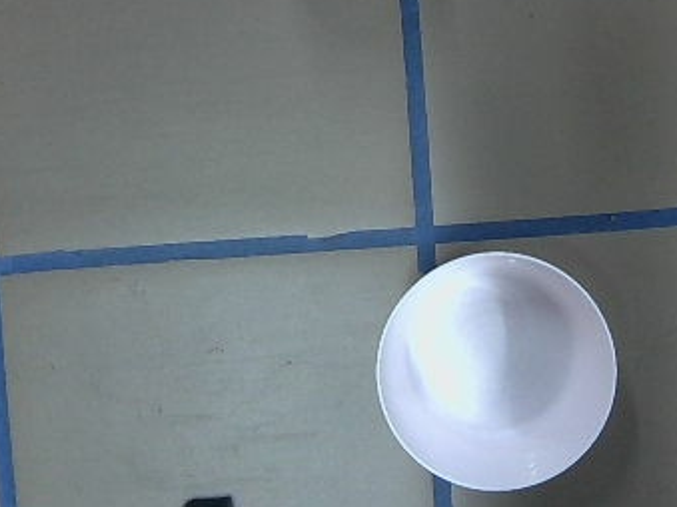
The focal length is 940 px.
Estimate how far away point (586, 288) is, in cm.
49.9
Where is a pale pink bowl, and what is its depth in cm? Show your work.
Position in the image: (498, 372)
Opposite edges: (376, 372), (618, 372)
Span in the image = 618 - 376 = 242 px
Actual span: about 12.0 cm
Distance = focal length * actual span / span in the image = 940 * 12.0 / 242 = 46.6 cm
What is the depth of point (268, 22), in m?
0.49
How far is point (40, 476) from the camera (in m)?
0.51
